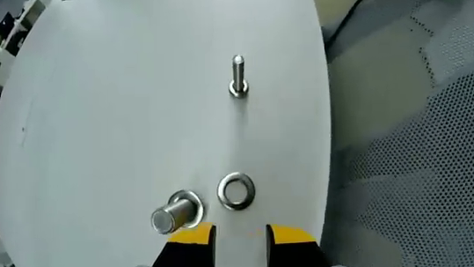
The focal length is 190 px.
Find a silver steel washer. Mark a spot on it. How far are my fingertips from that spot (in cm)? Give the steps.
Where the fingertips would meet: pixel (233, 215), depth ≈ 12.4 cm
Silver steel washer: pixel (237, 176), depth ≈ 18.0 cm
Ahead = object depth − fingertip depth = 18.0 − 12.4 = 5.6 cm
Right of the fingertips ≈ 0.2 cm
Down from the fingertips ≈ -1.8 cm
Total distance = √(ahead² + right² + down²) = √(5.6² + 0.2² + (-1.8)²) = 5.9 cm
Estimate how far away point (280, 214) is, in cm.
17.4
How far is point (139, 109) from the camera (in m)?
0.198
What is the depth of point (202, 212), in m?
0.173
